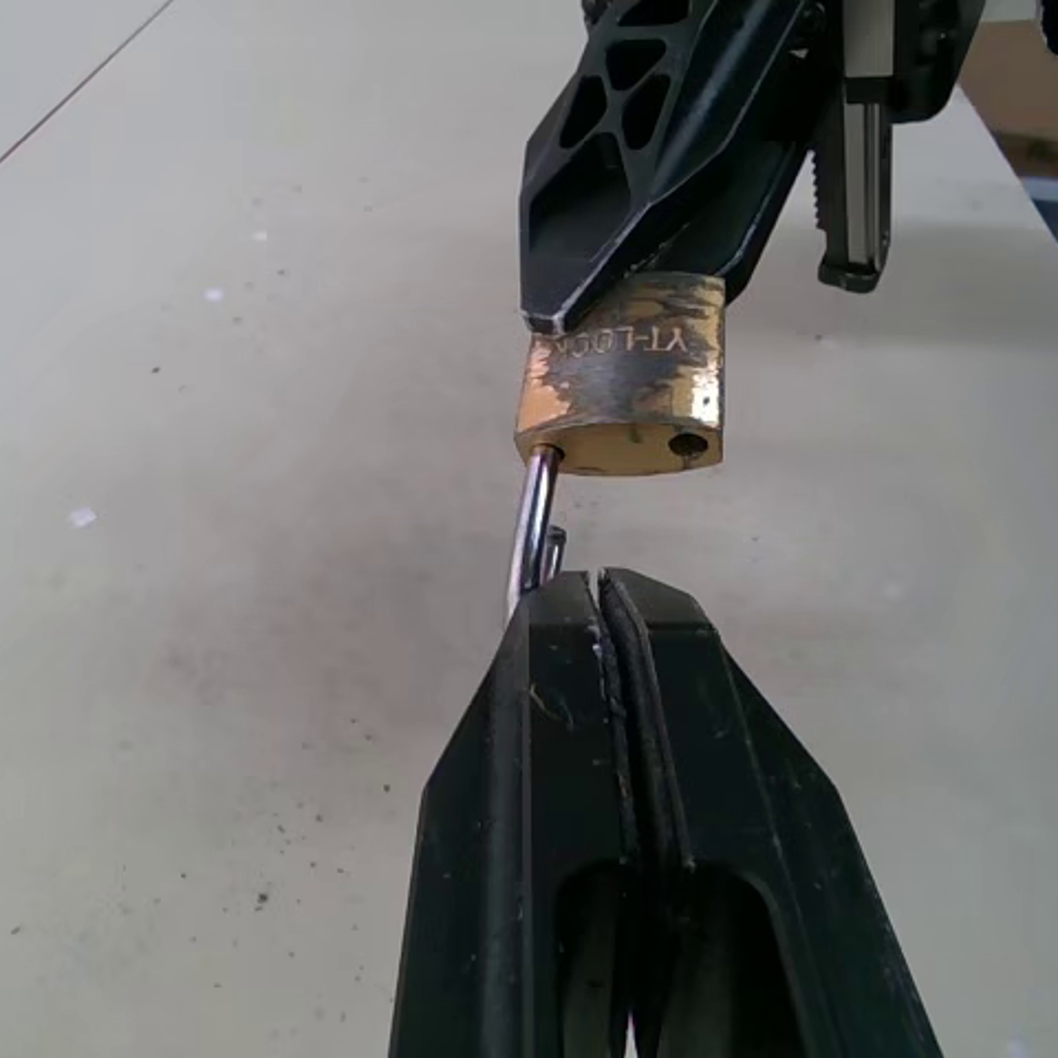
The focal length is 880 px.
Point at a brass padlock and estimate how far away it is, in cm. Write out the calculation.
Location: (620, 404)
Endpoints: (525, 373), (724, 373)
Span in pixels = 724 - 525 = 199 px
Real span ≈ 2.4 cm
Distance = focal length · real span / span in pixels = 880 · 2.4 / 199 = 10.6 cm
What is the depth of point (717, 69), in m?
0.108
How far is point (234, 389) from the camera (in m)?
0.236
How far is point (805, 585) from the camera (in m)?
0.204
